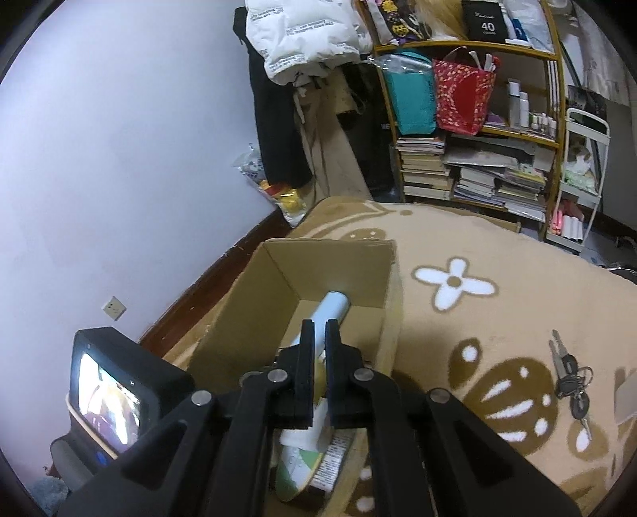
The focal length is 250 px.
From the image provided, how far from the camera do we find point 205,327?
1.195 feet

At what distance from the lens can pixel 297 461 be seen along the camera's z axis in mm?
165

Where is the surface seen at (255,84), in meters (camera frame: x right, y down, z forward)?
(-0.238, -0.680, 0.726)

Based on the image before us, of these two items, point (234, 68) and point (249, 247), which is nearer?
point (234, 68)

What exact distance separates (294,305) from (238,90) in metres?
1.07

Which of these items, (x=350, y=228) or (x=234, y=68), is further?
(x=234, y=68)

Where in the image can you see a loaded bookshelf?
(477, 139)

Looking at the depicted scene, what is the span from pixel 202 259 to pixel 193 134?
1.876ft

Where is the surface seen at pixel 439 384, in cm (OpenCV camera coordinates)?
(11.7, 11.7, 19.6)

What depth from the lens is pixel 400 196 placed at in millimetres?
1045

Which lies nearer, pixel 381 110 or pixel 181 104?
pixel 181 104

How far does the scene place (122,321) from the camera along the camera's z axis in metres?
0.81

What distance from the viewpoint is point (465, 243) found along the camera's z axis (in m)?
0.32

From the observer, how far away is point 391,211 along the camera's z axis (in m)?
0.43

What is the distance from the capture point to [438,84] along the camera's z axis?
55.9 cm

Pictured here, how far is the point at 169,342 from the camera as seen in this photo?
0.95m

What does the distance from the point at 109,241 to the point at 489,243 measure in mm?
1159

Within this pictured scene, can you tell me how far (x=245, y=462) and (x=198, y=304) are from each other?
46.95 inches
